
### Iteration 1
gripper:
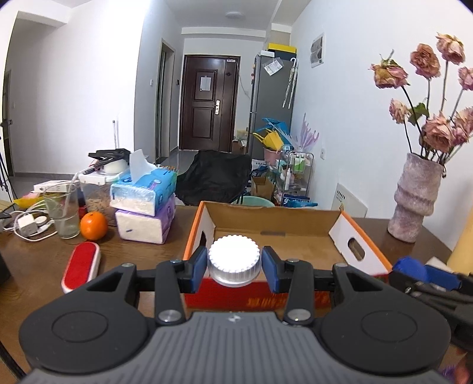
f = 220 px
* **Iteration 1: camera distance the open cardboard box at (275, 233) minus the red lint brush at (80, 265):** 0.7 ft
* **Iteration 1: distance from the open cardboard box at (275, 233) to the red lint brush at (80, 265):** 1.3 ft

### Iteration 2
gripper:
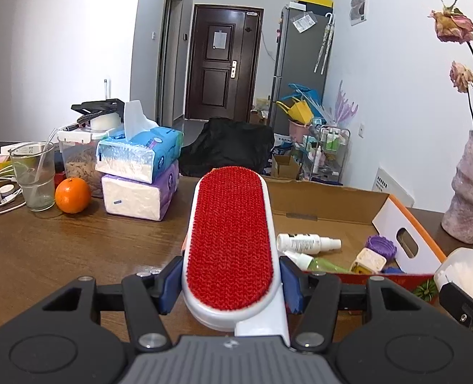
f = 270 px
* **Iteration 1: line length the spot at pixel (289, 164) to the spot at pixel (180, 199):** 3.5 ft
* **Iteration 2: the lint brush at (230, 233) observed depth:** 0.5 ft
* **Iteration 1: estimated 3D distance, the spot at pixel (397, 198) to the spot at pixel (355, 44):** 4.3 ft
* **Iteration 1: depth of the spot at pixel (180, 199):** 5.0 ft
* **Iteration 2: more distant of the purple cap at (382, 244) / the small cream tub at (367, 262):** the purple cap
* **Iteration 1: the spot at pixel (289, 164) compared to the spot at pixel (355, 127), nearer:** the spot at pixel (355, 127)
